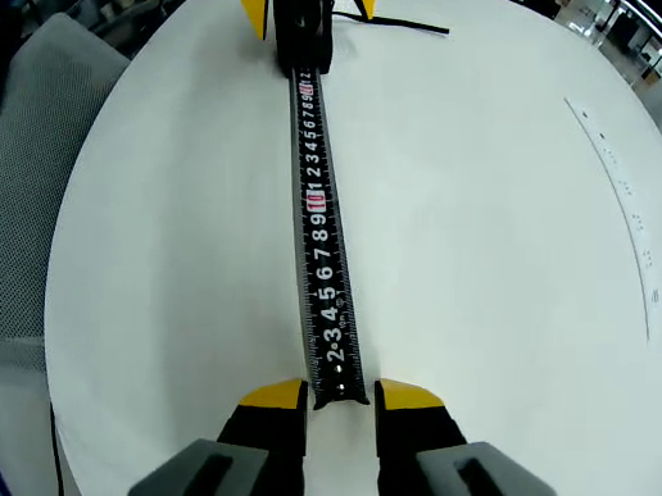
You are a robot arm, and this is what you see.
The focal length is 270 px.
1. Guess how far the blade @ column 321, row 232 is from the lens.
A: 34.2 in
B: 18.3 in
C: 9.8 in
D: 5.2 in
D
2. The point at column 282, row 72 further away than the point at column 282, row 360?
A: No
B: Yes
B
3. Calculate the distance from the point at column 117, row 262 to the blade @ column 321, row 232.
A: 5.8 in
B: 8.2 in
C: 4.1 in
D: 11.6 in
A
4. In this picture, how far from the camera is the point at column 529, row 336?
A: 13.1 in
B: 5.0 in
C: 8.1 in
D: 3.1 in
B
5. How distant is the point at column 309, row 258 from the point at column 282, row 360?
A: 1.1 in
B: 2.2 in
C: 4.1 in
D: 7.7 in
B
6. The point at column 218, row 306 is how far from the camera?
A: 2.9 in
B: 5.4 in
B
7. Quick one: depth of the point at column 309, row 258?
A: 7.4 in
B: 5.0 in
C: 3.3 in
B
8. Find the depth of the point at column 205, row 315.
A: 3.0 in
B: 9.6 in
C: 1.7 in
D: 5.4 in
D
